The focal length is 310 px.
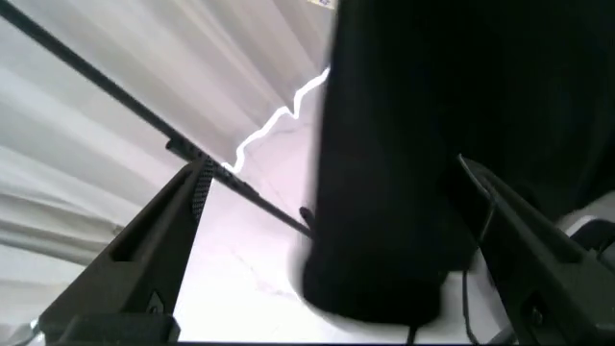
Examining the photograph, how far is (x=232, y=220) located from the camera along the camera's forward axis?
1474 millimetres

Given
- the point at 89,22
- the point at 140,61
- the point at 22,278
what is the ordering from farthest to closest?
the point at 22,278
the point at 140,61
the point at 89,22

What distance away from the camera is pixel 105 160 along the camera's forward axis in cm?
134.0

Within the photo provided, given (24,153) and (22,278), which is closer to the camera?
(24,153)

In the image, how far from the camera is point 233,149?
64.45 inches

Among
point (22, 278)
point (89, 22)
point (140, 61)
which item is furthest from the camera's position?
point (22, 278)

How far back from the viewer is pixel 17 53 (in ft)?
3.23

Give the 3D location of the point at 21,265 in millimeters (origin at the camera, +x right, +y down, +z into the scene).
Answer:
(-1224, 384, 1328)

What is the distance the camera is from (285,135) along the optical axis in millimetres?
1574

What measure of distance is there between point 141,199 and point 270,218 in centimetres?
67.1

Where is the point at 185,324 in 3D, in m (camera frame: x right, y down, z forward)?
(-0.503, 0.627, 1.310)

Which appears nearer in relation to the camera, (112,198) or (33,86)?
(33,86)

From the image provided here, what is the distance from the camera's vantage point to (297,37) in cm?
143.7

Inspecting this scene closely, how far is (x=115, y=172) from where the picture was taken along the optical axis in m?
1.39

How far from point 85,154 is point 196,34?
2.228 feet

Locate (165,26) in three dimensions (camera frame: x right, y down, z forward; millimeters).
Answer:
(-525, -571, 1162)

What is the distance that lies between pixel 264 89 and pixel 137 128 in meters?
0.60

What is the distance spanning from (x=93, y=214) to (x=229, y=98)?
32.27 inches

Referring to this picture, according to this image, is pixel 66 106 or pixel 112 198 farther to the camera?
pixel 112 198

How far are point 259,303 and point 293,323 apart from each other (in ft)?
0.56

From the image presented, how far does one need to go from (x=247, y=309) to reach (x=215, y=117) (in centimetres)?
88.4

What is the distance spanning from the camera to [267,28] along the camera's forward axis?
1349 mm

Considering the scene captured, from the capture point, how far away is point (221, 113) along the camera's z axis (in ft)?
4.95
